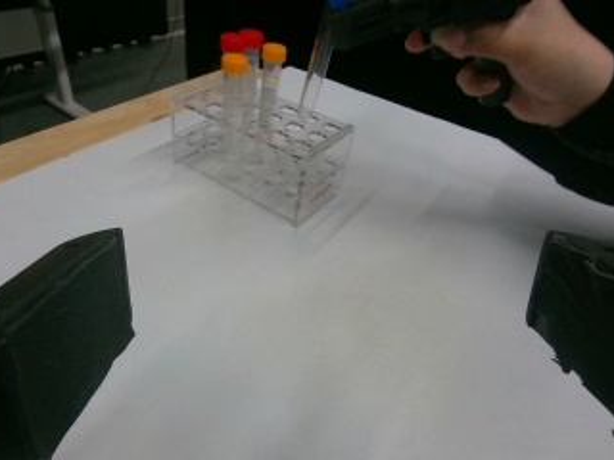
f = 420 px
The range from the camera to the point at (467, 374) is 27.9 cm.
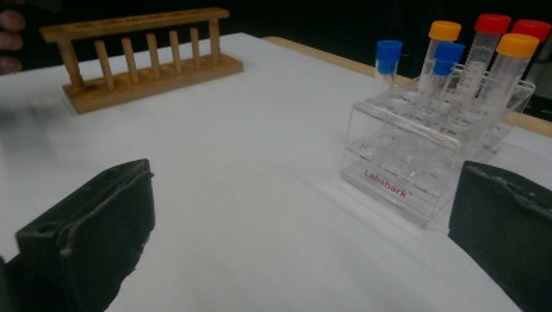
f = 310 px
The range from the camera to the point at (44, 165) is 27.2 cm.
